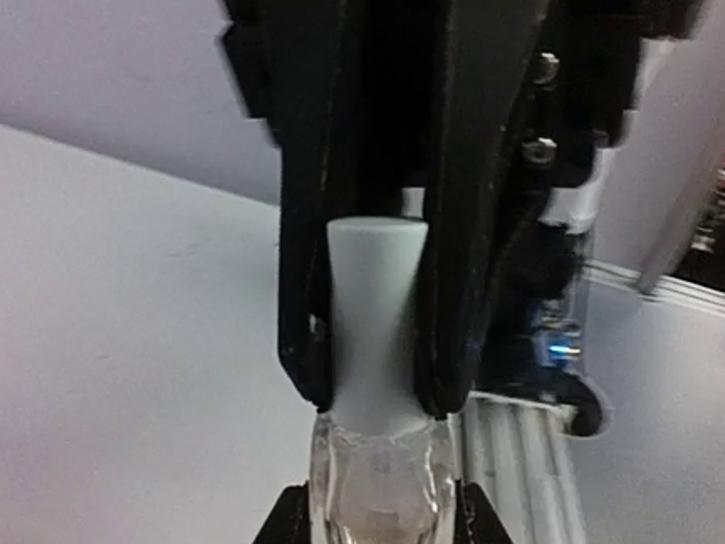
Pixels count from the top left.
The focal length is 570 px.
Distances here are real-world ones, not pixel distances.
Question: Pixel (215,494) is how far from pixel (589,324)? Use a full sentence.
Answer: The distance separating pixel (589,324) and pixel (215,494) is roughly 483 mm.

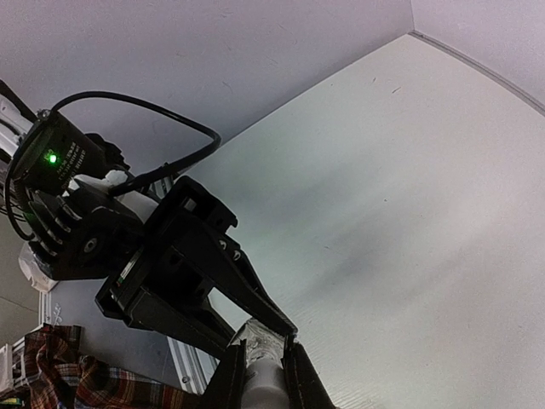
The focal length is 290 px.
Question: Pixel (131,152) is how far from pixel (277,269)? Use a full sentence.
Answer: The distance separating pixel (277,269) and pixel (131,152) is roughly 412 mm.

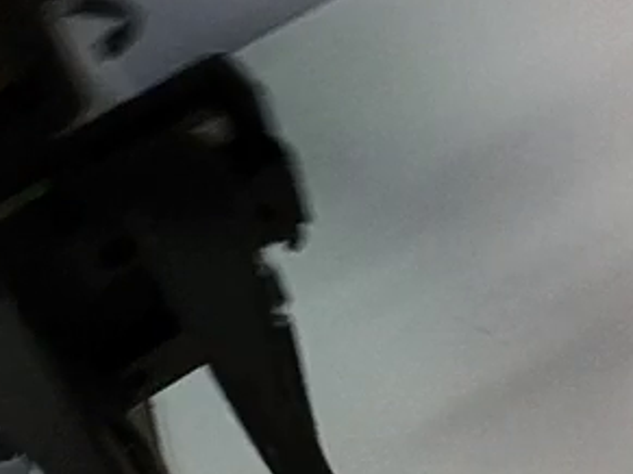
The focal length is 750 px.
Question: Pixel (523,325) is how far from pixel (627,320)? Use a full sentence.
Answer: The distance separating pixel (627,320) and pixel (523,325) is roughly 61 mm.

